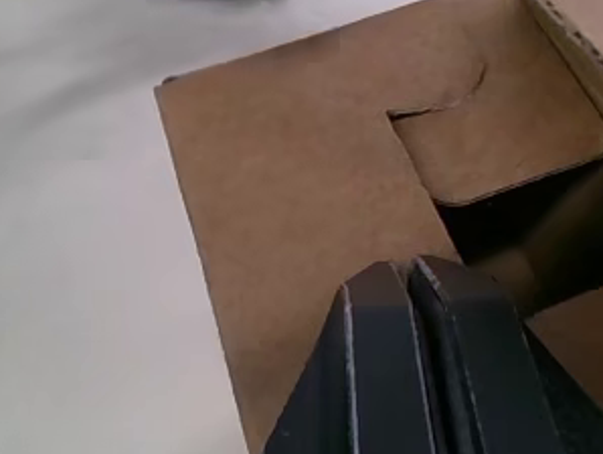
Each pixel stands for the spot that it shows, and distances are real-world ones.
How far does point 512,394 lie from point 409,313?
1.6 centimetres

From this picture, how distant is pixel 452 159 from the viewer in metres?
0.119

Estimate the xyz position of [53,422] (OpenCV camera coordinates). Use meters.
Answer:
(-0.051, 0.040, 0.164)

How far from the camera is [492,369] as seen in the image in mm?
69

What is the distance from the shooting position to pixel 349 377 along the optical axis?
6.9 cm

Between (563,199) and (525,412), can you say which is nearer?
(525,412)

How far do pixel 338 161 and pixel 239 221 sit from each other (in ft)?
0.058

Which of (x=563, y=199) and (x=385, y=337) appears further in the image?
(x=563, y=199)

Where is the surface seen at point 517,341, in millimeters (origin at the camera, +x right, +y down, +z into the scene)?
(21, 11, 75)

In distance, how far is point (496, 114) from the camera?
123mm

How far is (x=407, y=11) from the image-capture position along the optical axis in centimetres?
13.6

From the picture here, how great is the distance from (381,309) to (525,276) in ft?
0.211

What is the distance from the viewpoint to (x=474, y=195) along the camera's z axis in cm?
11.5

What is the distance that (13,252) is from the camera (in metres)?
0.195

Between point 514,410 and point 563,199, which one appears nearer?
point 514,410

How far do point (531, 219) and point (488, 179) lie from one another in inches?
0.66

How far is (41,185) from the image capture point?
209mm

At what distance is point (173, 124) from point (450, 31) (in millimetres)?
49

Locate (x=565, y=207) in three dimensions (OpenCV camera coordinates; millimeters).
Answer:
(42, -3, 125)

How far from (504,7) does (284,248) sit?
0.060m

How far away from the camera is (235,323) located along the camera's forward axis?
0.352 feet
